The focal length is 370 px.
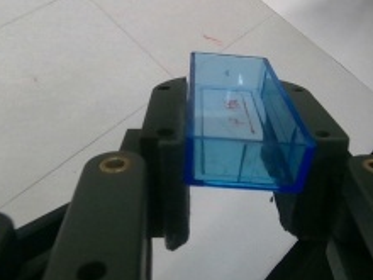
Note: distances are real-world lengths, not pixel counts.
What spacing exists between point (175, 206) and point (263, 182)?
0.074 ft

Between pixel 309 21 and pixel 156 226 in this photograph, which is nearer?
pixel 156 226

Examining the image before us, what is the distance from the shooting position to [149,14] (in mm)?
238

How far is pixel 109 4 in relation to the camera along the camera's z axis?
23.7 cm

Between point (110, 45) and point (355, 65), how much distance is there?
0.526ft

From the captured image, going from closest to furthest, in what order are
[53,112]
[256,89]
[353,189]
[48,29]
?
1. [353,189]
2. [256,89]
3. [53,112]
4. [48,29]

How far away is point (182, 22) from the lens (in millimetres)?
238

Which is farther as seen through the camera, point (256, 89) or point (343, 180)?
point (256, 89)

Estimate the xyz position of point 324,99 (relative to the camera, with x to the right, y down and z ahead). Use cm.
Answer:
(8.7, -2.5, 22.7)

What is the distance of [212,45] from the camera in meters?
0.234

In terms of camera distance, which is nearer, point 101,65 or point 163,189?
point 163,189

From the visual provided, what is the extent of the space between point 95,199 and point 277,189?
1.74 inches

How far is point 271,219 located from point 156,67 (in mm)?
109

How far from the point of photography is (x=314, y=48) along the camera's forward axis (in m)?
0.246

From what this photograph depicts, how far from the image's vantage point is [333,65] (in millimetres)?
241

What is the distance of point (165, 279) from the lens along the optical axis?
16.6 cm

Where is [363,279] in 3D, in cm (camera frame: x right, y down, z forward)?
(3.8, 3.0, 7.6)

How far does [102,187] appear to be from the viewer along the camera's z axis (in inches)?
2.92

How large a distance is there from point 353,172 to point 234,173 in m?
0.027

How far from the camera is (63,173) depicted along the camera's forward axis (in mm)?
182

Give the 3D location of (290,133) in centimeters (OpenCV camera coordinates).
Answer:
(2.7, -0.2, 9.4)

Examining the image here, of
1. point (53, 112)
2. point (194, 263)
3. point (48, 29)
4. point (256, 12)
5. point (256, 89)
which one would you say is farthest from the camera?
point (256, 12)
